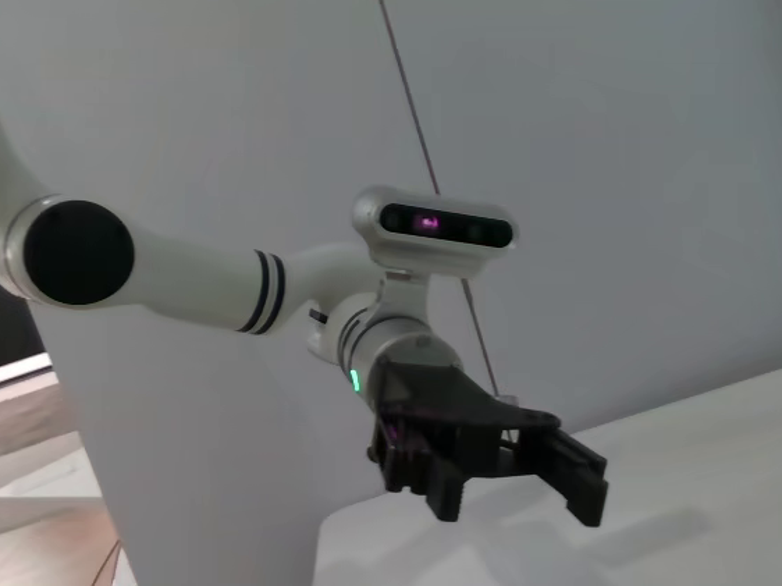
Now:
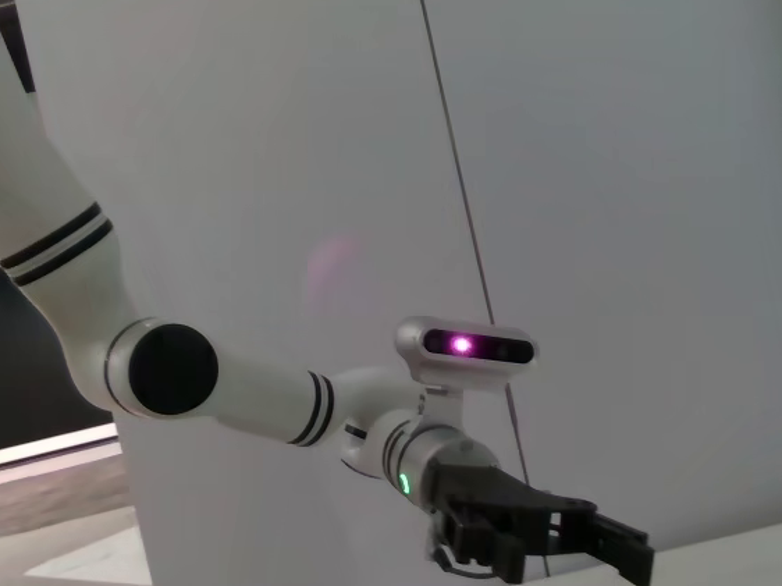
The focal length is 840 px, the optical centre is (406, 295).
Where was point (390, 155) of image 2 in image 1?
[309, 16]
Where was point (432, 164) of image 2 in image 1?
[357, 25]
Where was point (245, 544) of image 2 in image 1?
[191, 451]
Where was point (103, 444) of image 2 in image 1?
hidden
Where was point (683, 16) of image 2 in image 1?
out of view
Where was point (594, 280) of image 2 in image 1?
[545, 145]
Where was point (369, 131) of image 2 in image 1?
out of view
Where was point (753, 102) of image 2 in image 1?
out of view
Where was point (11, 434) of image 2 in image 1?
out of view
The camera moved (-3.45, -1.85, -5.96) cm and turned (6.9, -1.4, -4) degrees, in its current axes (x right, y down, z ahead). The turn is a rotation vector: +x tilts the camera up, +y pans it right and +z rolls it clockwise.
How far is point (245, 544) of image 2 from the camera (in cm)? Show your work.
Same point in image 1: (191, 451)
Lens distortion: small
Without the rotation = (191, 451) rotated by (-6.9, 1.4, 4) degrees = (193, 542)
Disparity in x = 193 - 245 = -52 px
Pixels from centre = 193 - 406 = -213 px
Depth = (focal length × move right - pixels from centre × move ahead) / disparity = (840 × (-3.45) - (-213) × (-5.96)) / (-52) = (-2898 - 1269.48) / (-52) = -4167.48 / (-52) = 80.1 cm
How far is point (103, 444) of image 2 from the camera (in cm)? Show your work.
Same point in image 1: hidden, so can't triangulate
Estimated depth ≈ 419.5 cm
